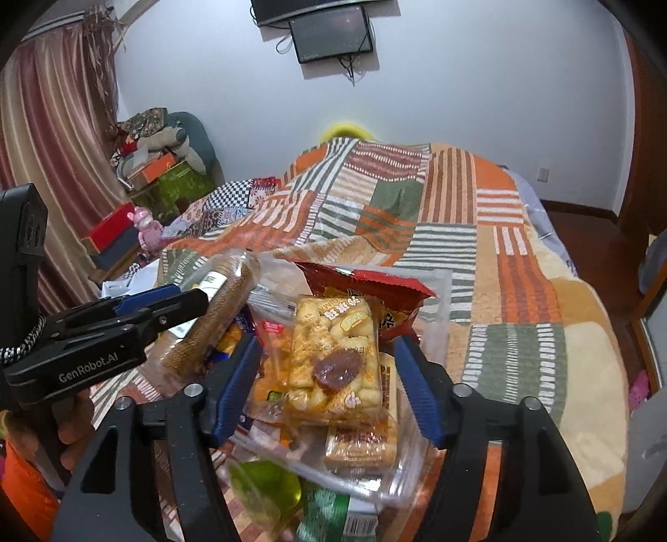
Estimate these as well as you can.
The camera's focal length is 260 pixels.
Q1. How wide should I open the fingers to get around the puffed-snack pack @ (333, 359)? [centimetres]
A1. Best guess: 4.4 centimetres.

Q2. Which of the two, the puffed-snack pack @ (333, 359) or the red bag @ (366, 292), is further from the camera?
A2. The red bag is further away.

